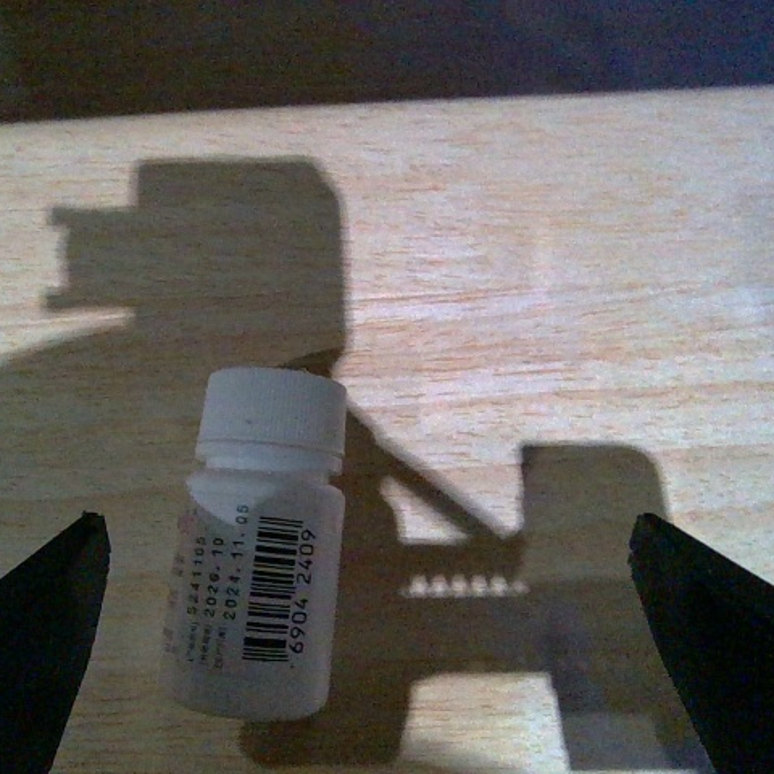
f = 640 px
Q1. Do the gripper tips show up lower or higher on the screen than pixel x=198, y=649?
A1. Higher

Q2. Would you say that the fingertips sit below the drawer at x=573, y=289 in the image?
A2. Yes

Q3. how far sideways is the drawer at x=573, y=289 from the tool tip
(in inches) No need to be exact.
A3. 2 inches to the right

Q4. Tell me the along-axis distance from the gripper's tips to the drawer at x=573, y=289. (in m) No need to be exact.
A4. Roughly 0.05 meters

